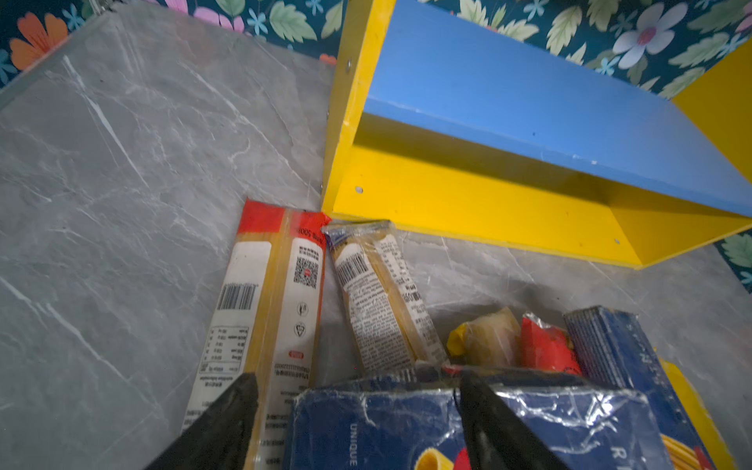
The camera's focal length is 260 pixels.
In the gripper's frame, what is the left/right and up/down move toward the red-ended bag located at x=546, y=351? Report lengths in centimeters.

Right: 16.4 centimeters; down: 9.7 centimeters

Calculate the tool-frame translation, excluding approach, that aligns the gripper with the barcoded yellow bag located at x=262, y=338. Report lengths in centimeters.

Left: 7.1 centimeters; down: 6.2 centimeters

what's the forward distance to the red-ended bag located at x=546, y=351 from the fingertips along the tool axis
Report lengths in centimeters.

9.9 centimeters

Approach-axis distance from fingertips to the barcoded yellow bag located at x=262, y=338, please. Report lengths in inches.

3.2 inches

